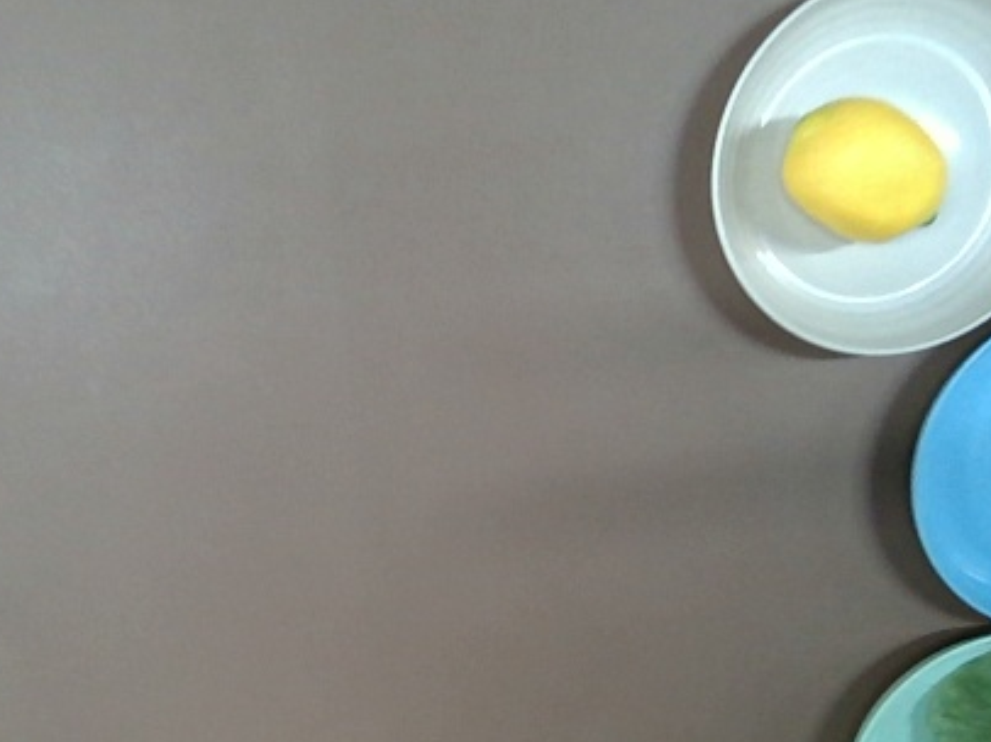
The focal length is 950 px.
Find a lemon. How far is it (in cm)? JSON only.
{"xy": [860, 162], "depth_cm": 45.9}
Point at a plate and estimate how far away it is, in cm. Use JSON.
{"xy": [948, 40], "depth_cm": 49.4}
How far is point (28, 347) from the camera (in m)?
0.542
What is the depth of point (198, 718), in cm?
59.6
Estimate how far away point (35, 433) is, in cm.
55.4
